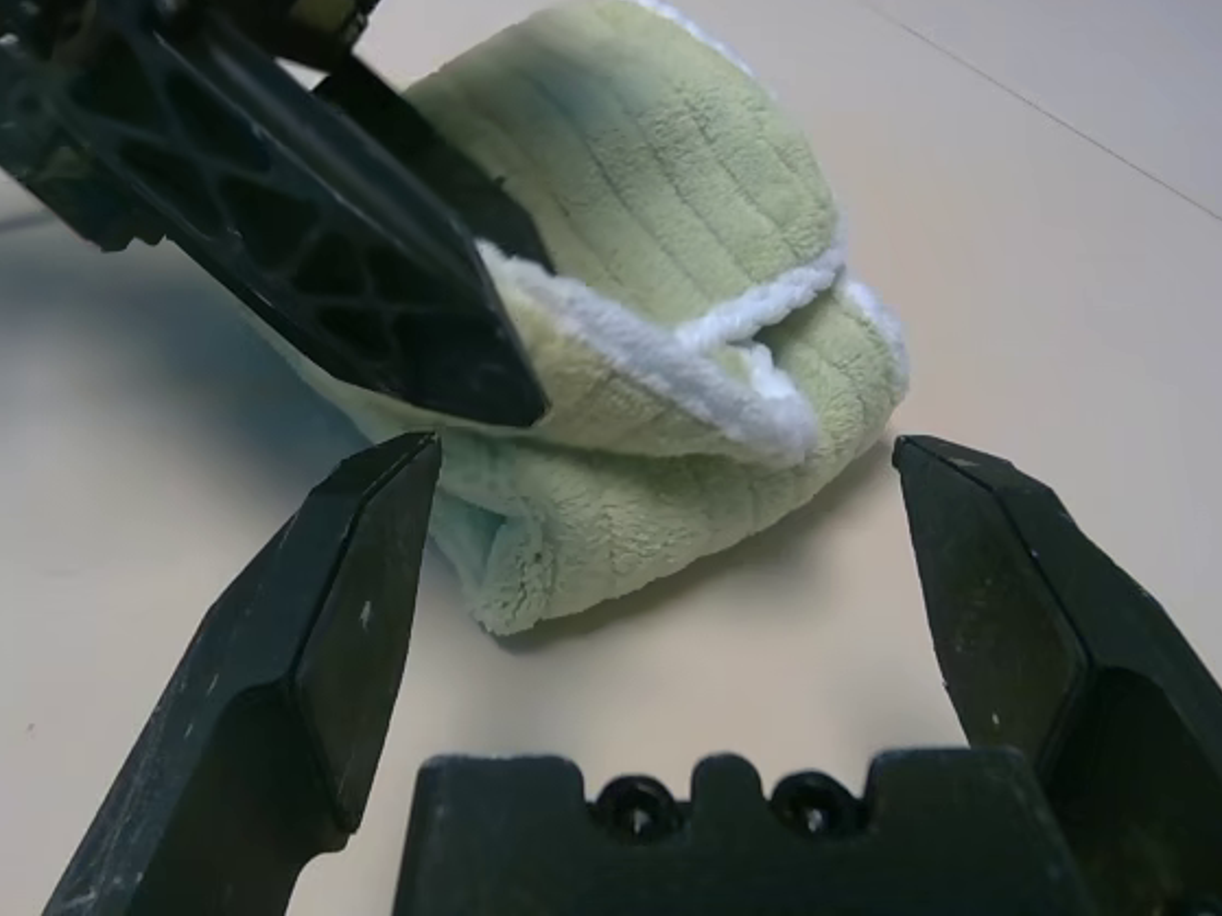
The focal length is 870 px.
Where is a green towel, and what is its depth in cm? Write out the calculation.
Pixel: (748, 368)
Opposite edges: (426, 80), (751, 533)
Size in pixels = sqrt((751 - 426)**2 + (533 - 80)**2) = 558 px
Actual size ~ 12.1 cm
Distance = focal length * actual size / size in pixels = 870 * 12.1 / 558 = 18.9 cm
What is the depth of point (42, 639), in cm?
16.1
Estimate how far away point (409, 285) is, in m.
0.13
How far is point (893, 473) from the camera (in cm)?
22.3
